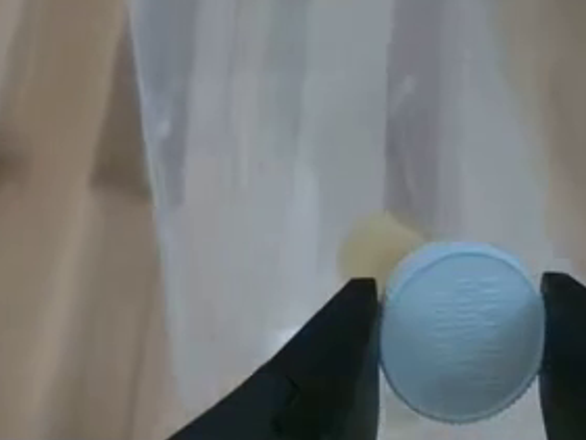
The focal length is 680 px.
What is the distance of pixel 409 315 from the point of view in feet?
0.314

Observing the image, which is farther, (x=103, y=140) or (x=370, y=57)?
(x=370, y=57)

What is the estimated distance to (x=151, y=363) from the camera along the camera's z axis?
0.279m

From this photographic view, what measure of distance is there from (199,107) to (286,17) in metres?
0.070

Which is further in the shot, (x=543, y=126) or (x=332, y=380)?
(x=543, y=126)

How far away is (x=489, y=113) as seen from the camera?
35.6cm

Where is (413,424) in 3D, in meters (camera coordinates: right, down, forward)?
(0.053, 0.089, 0.296)

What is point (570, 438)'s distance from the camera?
0.075 m

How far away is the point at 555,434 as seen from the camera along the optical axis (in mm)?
79

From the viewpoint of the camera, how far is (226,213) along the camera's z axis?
0.305m

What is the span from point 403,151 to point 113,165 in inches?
5.44

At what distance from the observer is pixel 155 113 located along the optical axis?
310 millimetres

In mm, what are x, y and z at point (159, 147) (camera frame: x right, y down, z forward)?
(-58, -33, 306)

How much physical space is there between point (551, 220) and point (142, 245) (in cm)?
20.6

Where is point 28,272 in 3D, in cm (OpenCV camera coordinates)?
(-10.3, 2.0, 27.8)

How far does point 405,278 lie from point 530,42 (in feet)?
1.078

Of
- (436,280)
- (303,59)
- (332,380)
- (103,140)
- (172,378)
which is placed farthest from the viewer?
(303,59)

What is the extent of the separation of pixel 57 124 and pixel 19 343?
0.092 meters

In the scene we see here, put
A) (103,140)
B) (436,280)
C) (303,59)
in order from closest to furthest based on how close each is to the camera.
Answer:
(436,280) → (103,140) → (303,59)

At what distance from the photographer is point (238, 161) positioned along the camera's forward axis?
1.027 feet

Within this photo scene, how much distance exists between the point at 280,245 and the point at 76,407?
0.105m

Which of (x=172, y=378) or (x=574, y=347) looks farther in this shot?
(x=172, y=378)

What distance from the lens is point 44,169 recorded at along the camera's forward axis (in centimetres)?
29.1
